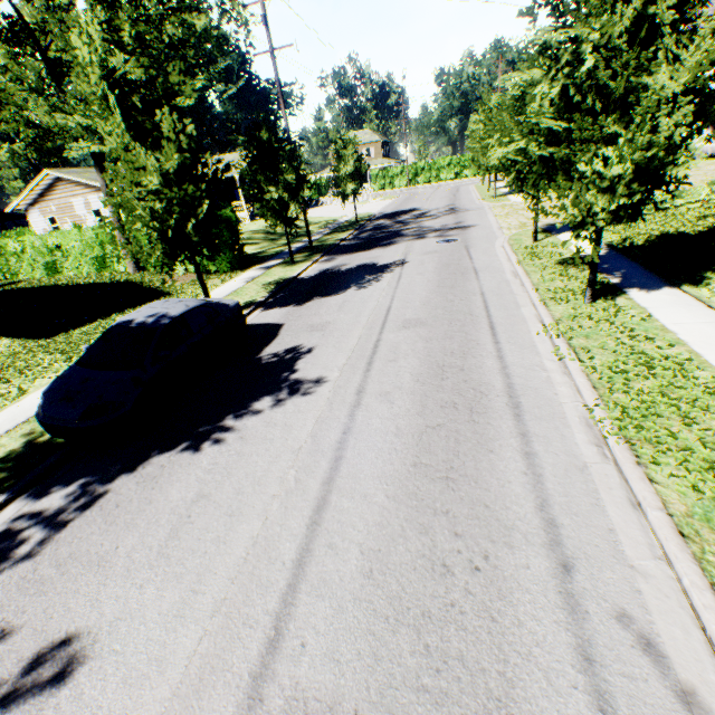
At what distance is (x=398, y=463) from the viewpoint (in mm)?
5137

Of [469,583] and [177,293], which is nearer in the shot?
[469,583]

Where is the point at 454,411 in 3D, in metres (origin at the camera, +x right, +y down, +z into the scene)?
(1.62, 0.91, 5.98)

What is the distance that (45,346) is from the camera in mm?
11805

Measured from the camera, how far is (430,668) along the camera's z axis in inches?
119

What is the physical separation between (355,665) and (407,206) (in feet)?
118

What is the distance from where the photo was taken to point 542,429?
532 centimetres

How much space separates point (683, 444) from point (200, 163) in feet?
39.9

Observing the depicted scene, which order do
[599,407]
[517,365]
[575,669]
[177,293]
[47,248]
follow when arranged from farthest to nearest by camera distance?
[47,248], [177,293], [517,365], [599,407], [575,669]

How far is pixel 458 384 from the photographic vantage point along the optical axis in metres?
6.66

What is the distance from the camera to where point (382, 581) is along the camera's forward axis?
3.71m

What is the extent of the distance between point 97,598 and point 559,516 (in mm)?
5275

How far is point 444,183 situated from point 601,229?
171 ft

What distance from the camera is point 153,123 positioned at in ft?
29.6

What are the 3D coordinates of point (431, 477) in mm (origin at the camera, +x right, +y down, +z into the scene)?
(1001, 1618, 4816)

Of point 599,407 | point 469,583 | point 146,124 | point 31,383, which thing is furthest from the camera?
point 31,383

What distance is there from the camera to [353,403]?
21.7 ft

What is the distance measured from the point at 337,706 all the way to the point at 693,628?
3.04 meters

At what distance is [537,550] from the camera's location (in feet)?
12.4

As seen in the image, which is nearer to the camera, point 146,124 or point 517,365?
point 517,365

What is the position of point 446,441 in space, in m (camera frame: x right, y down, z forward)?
(1.34, 1.27, 5.38)

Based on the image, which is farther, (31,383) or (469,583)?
(31,383)

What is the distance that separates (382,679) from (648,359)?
637 cm
